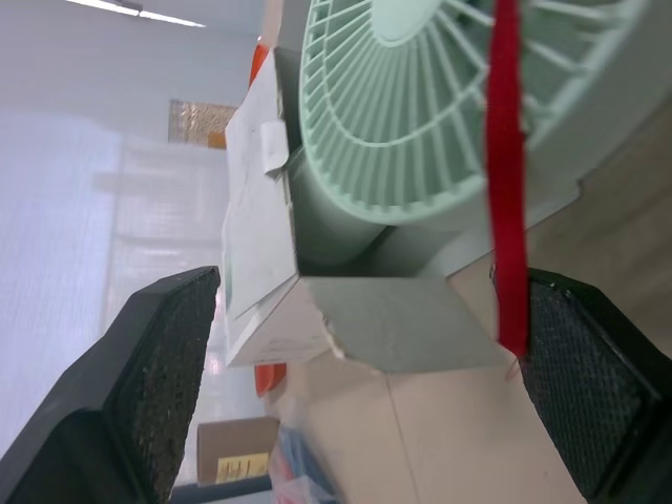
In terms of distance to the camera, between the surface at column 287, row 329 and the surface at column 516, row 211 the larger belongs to the surface at column 287, row 329.
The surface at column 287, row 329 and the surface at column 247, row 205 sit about 8.1 cm from each other.
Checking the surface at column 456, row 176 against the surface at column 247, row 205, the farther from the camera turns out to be the surface at column 247, row 205.
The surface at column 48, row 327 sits 73.1 cm from the camera.
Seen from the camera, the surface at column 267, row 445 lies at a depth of 52.4 cm.
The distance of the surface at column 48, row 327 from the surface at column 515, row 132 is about 86.4 cm.
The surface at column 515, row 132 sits 7.6 cm from the camera.
